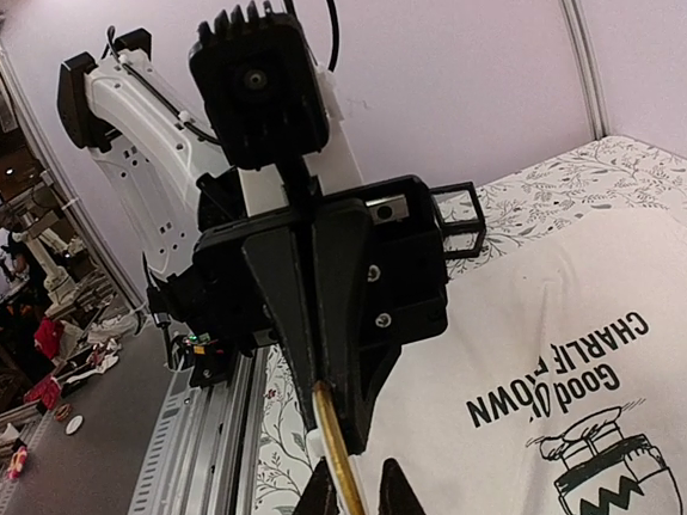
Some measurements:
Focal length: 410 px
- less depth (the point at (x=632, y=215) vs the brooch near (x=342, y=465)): the brooch near (x=342, y=465)
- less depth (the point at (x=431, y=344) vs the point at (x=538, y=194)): the point at (x=431, y=344)
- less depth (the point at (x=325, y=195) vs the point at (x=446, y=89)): the point at (x=325, y=195)
